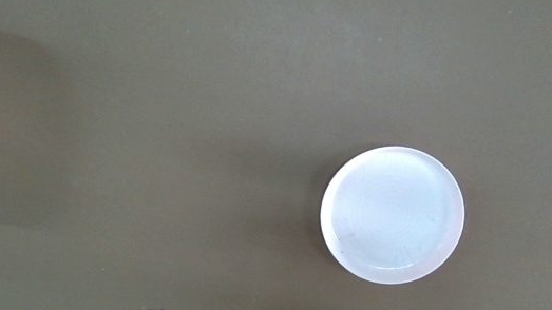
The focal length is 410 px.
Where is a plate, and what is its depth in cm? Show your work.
Location: (392, 210)
Endpoints: (321, 215), (463, 215)
Span in the image = 463 - 321 = 142 px
Actual span ≈ 18.4 cm
Depth = focal length × actual span / span in the image = 410 × 18.4 / 142 = 53.1 cm
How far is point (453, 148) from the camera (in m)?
0.525
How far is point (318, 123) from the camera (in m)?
0.525
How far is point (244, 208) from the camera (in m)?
0.549
